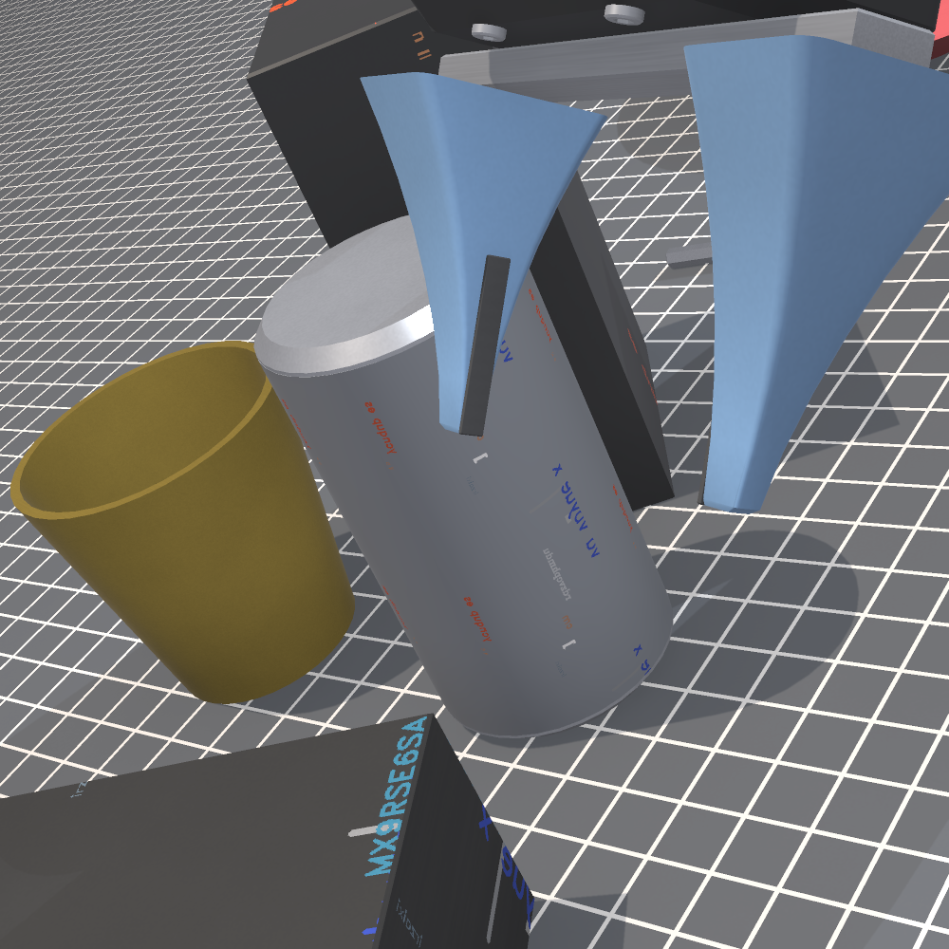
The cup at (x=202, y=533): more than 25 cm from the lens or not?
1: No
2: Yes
2
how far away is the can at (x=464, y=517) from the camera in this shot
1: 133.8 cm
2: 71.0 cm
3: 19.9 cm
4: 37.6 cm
4
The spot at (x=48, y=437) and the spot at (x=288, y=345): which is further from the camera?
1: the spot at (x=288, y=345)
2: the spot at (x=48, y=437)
2
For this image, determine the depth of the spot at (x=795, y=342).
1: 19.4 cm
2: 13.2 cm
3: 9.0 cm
1
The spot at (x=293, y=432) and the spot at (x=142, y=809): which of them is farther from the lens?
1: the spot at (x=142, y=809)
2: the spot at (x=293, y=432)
2
